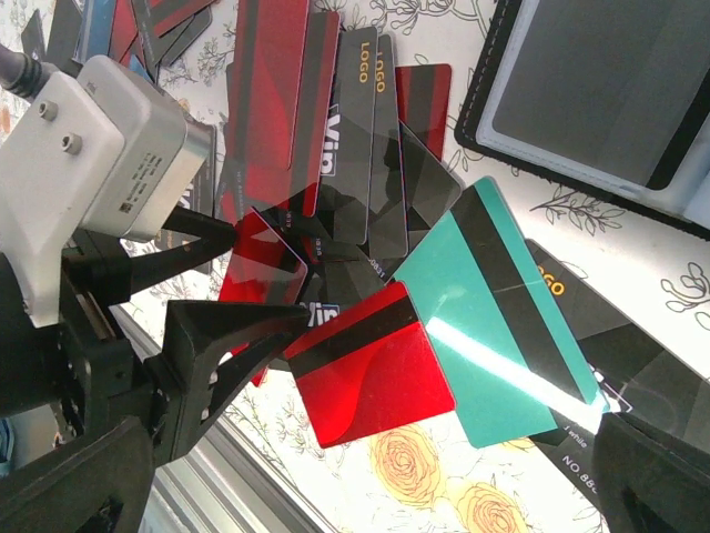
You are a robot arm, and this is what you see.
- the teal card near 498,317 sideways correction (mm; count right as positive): 42
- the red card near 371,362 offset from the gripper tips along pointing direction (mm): 97
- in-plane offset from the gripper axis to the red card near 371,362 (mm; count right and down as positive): [-3, 52]
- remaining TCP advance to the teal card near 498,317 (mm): 72
